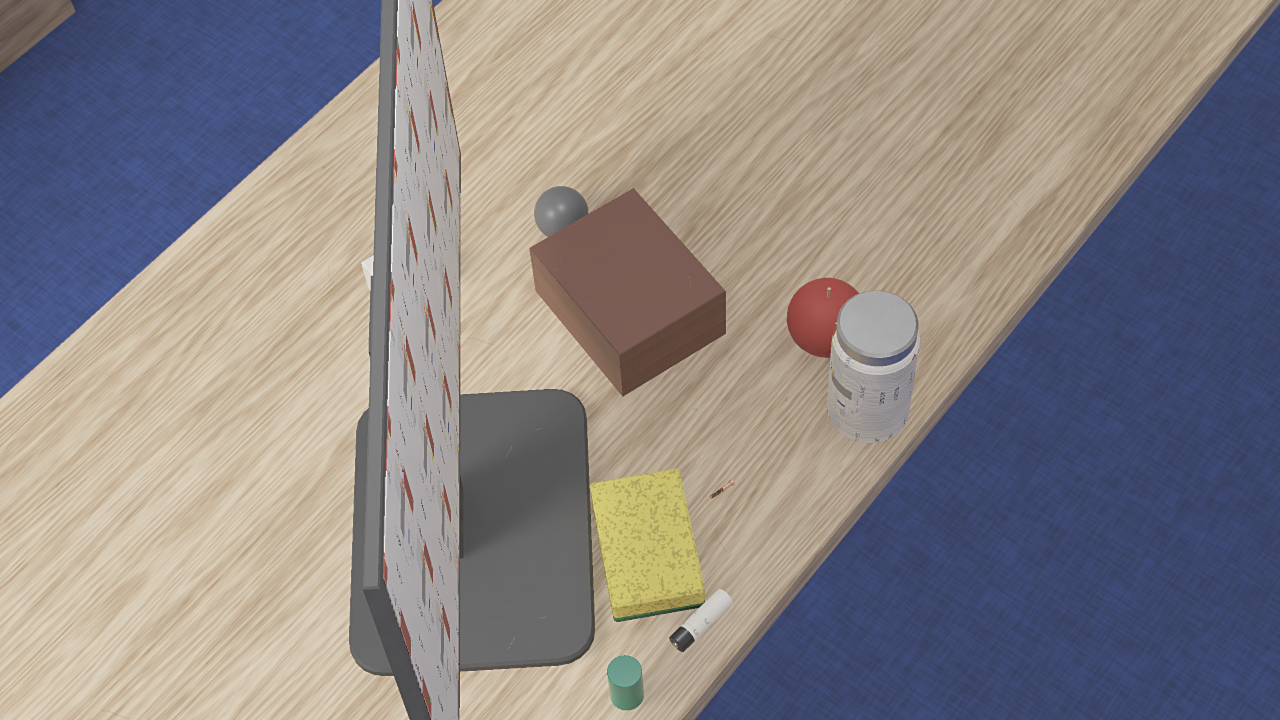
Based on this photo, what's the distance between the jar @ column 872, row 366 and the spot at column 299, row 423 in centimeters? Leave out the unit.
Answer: 43
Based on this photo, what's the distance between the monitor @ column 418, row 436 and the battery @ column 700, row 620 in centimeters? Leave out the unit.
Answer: 34
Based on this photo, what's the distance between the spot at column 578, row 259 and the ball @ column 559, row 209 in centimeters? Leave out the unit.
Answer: 7
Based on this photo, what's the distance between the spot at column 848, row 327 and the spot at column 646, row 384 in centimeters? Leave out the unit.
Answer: 19
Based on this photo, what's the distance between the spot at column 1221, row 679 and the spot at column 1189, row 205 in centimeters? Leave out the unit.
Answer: 63
